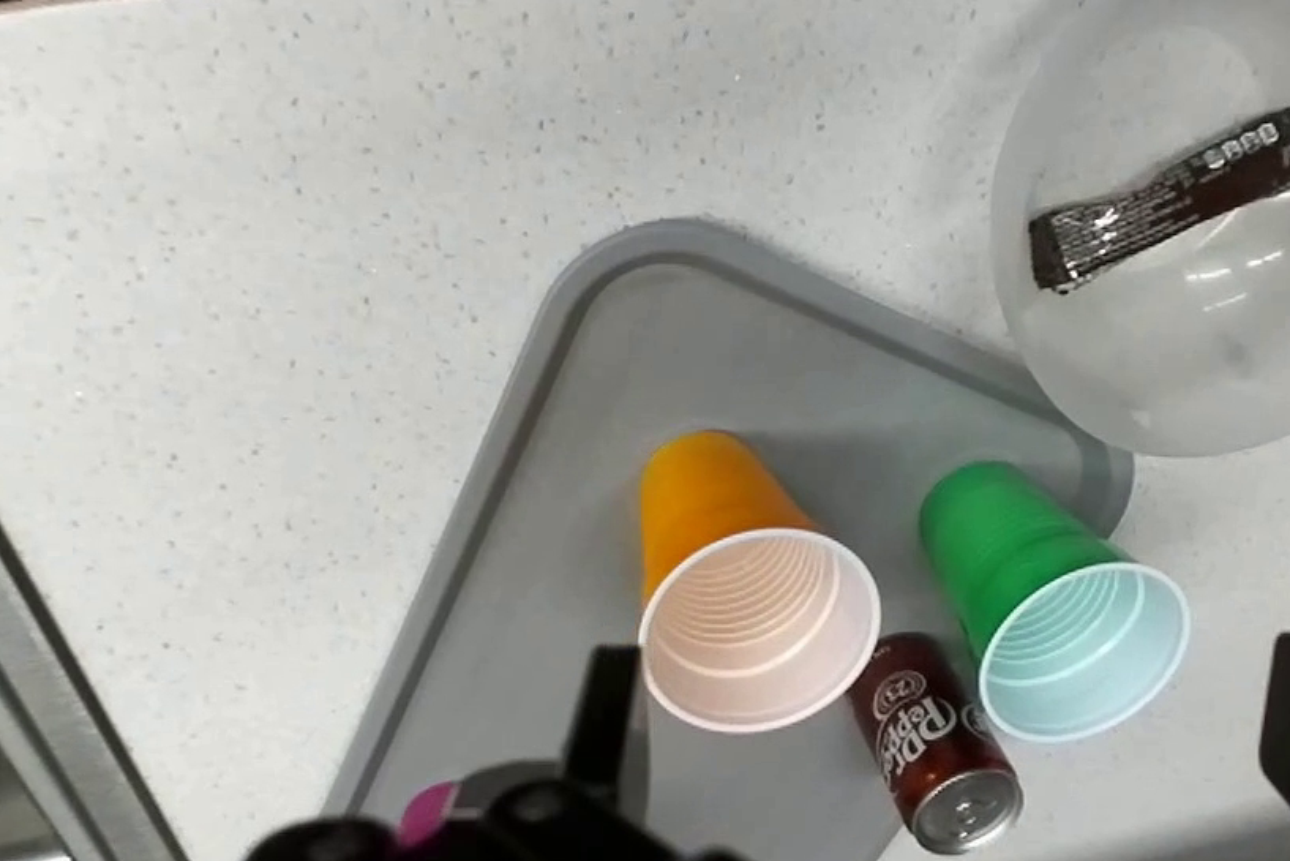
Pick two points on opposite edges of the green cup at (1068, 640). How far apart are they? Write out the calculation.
Actual span ≈ 12.7 cm
Edges: (920, 534), (1150, 699)
Apparent span = √((1150 - 920)² + (699 - 534)²) = 283 px
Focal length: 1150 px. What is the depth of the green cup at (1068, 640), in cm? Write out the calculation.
Distance from the camera = focal length × actual span / apparent span = 1150 × 12.7 / 283 = 51.6 cm
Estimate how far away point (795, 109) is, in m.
0.448
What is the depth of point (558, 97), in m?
0.428
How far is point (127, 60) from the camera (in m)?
0.392
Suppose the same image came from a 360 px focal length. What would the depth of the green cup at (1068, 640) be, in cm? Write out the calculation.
Distance from the camera = focal length × actual span / apparent span = 360 × 12.7 / 283 = 16.2 cm
